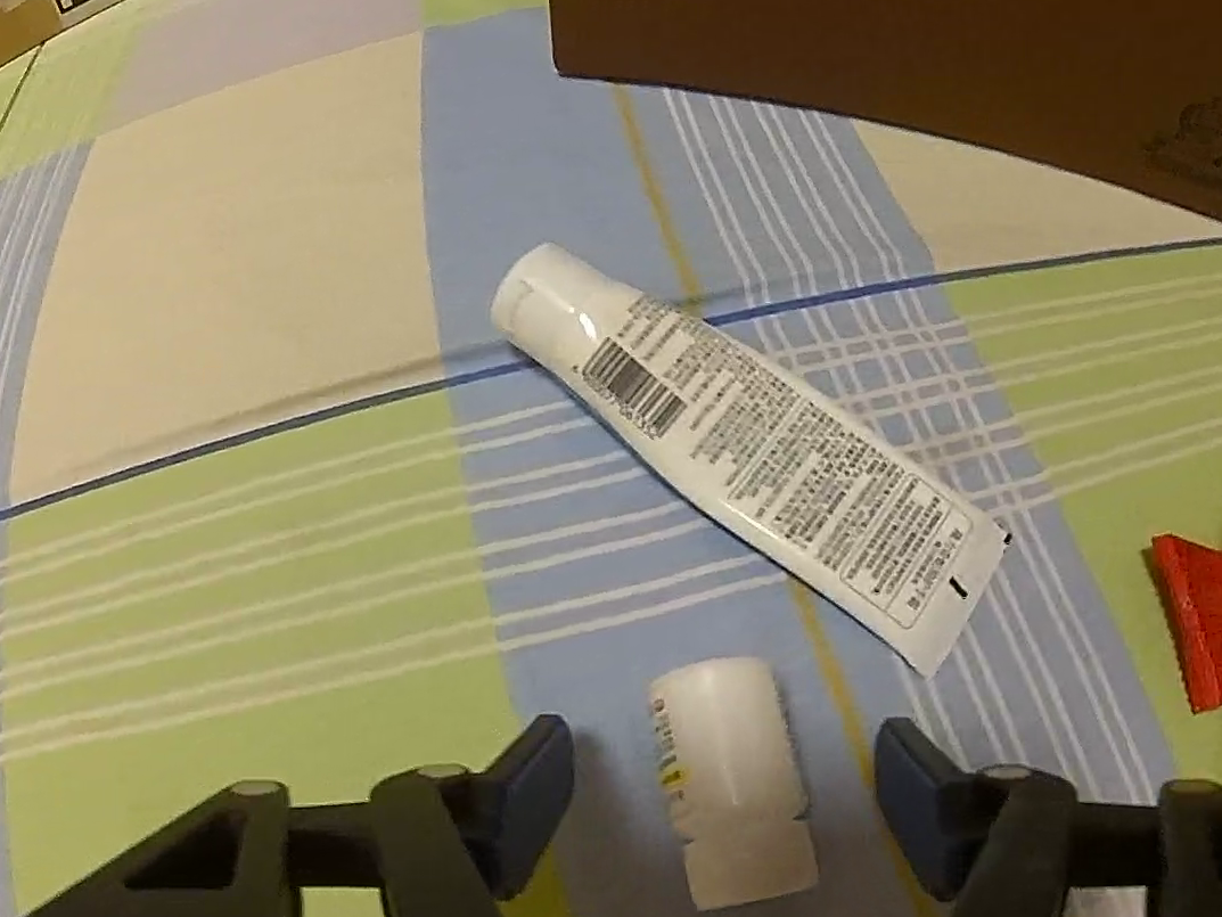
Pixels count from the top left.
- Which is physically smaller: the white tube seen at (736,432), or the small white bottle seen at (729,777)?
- the small white bottle
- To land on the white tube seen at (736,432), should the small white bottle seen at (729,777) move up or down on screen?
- up
